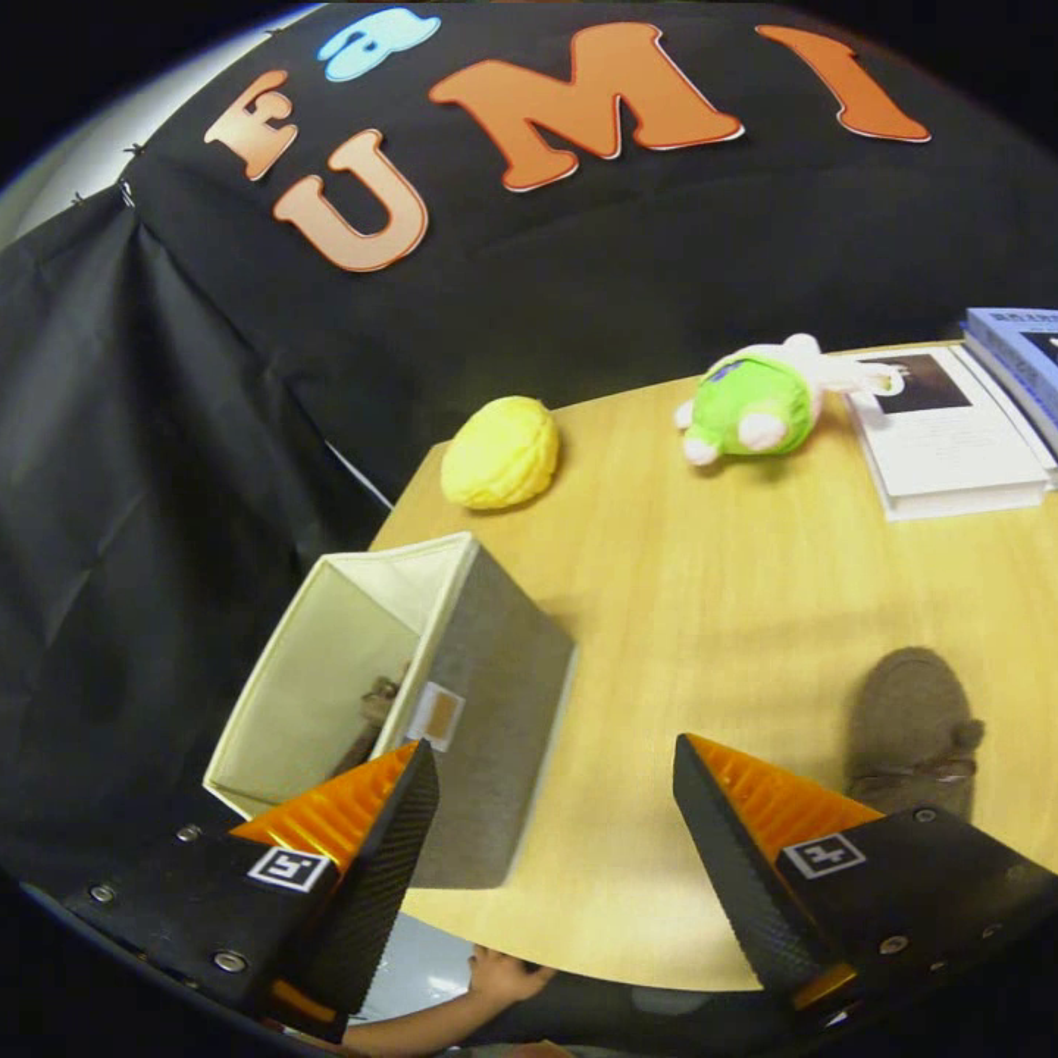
**Suppose a fan blew on the white book seen at (944,445) from the side that faces away from the centre of the picture. Which way would it get pushed, left or right?
a. left
b. right**
a

**If the picture were flipped upside down, would the fuzzy brown slipper seen at (919,732) be below the white book seen at (944,445)?
a. no
b. yes**
a

**Looking from the camera, should the label 'the fuzzy brown slipper seen at (919,732) is on the right of the yellow lemon-shaped toy seen at (500,453)' be rejected?
a. no
b. yes**
a

